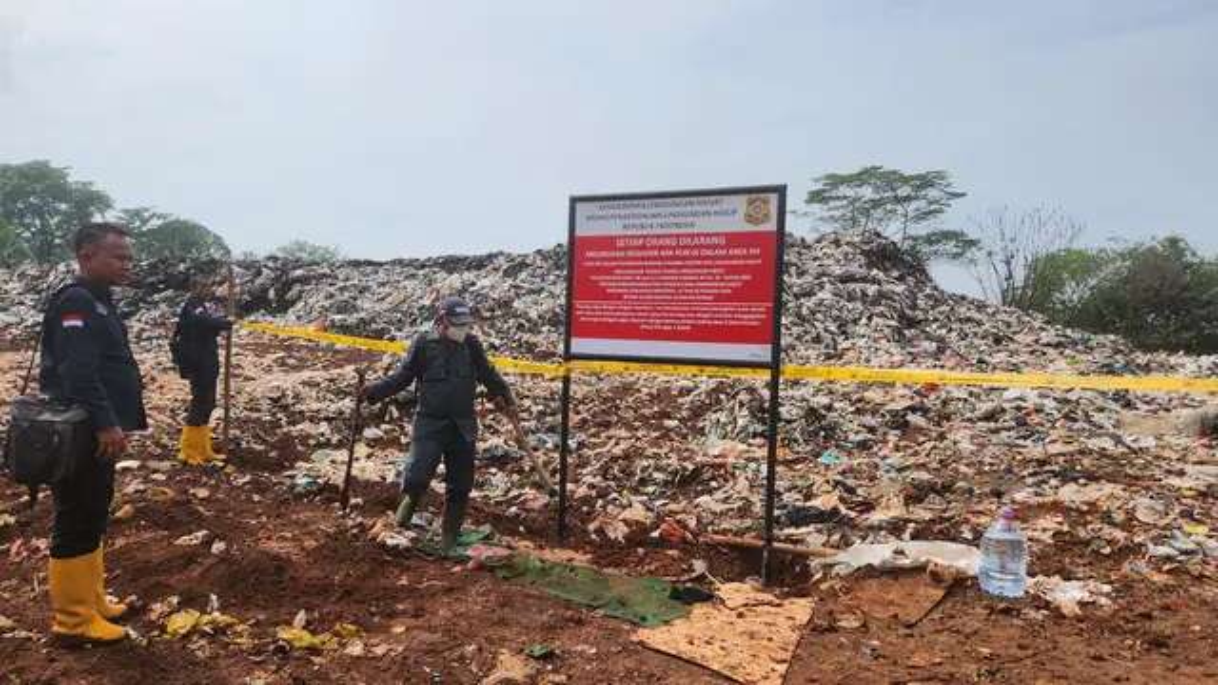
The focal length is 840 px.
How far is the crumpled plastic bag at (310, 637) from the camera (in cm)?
388.9
